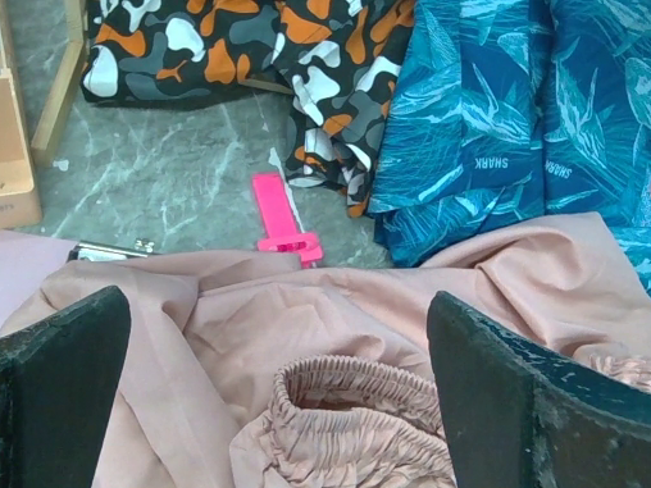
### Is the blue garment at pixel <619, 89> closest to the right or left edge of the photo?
Right.

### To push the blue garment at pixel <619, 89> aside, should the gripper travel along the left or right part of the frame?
Right.

